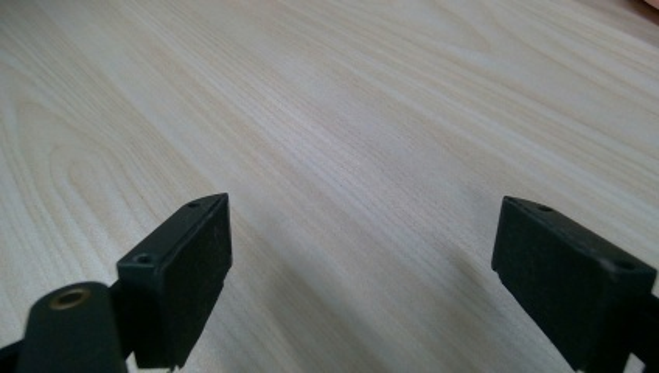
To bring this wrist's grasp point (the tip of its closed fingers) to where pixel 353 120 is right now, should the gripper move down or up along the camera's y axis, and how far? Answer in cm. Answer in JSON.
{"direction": "up", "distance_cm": 3.5}

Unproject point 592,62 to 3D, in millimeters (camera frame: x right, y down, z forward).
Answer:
(117, -55, 149)

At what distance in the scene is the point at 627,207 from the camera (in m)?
0.120

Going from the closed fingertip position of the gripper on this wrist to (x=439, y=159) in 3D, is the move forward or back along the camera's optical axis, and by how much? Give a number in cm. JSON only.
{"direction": "forward", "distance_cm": 2.1}

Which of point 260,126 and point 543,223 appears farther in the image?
point 260,126

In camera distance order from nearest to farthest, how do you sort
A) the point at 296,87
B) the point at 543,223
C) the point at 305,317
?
1. the point at 543,223
2. the point at 305,317
3. the point at 296,87

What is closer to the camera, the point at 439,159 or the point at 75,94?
the point at 439,159

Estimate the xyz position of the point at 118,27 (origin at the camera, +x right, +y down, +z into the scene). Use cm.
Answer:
(-11.3, -8.6, 18.1)

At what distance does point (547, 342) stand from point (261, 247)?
0.319 ft

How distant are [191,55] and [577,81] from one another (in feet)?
0.586

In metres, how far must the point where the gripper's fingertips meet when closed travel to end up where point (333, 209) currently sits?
0.017

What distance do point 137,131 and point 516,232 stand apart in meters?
0.151

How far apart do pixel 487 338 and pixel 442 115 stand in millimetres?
86

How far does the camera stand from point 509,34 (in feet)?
0.524

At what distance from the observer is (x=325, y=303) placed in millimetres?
113

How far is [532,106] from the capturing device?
14.1cm

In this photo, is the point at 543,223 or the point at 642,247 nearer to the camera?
the point at 543,223

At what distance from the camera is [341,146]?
13.9cm

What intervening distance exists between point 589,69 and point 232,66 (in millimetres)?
162

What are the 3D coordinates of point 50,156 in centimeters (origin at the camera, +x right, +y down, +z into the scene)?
(-12.2, -1.3, 14.7)

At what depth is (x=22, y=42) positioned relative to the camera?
182 millimetres

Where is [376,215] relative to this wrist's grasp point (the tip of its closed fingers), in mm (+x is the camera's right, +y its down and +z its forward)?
(9, 4, 13)

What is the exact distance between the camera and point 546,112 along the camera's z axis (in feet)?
0.458

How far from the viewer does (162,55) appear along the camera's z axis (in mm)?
169

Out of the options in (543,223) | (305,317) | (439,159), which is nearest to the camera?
(543,223)

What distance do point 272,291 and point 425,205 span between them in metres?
0.063

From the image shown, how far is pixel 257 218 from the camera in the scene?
128 mm
